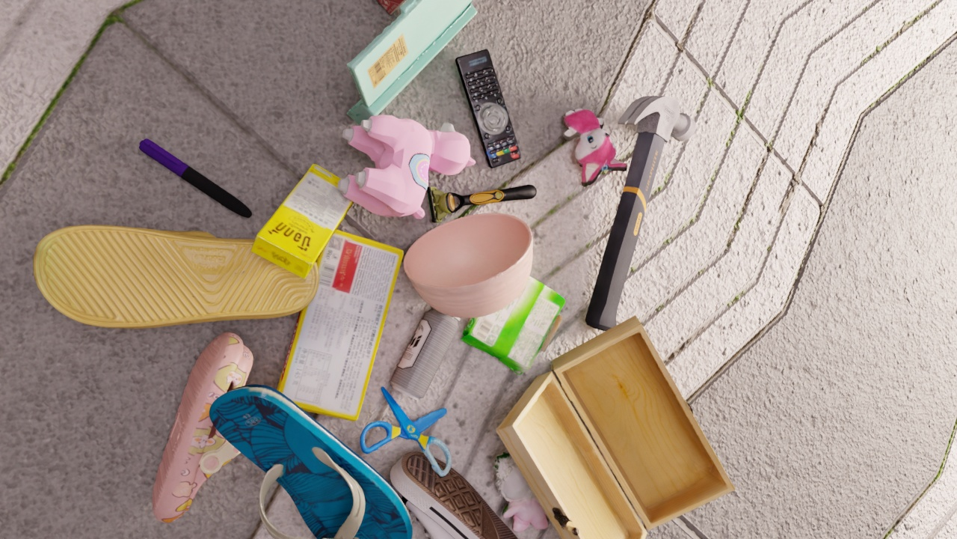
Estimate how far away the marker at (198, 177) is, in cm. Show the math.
Opposite edges: (140, 142), (251, 215)
True size across the view ≈ 14.3 cm
Size in pixels = √((251 - 140)² + (215 - 142)²) = 133 px
Focal length ≈ 690 px
Depth = focal length × true size / size in pixels = 690 × 14.3 / 133 = 74.2 cm
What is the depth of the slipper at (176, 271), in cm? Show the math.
Opposite edges: (34, 277), (318, 277)
True size across the view ≈ 29.2 cm
Size in pixels = 318 - 34 = 284 px
Depth = focal length × true size / size in pixels = 690 × 29.2 / 284 = 70.9 cm
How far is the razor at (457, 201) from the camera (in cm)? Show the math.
Opposite edges: (429, 206), (536, 189)
True size across the view ≈ 13.4 cm
Size in pixels = √((536 - 429)² + (206 - 189)²) = 108 px
Depth = focal length × true size / size in pixels = 690 × 13.4 / 108 = 85.6 cm
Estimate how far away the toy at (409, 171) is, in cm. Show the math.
Opposite edges: (343, 138), (466, 138)
True size across the view ≈ 14.0 cm
Size in pixels = 466 - 343 = 123 px
Depth = focal length × true size / size in pixels = 690 × 14.0 / 123 = 78.5 cm
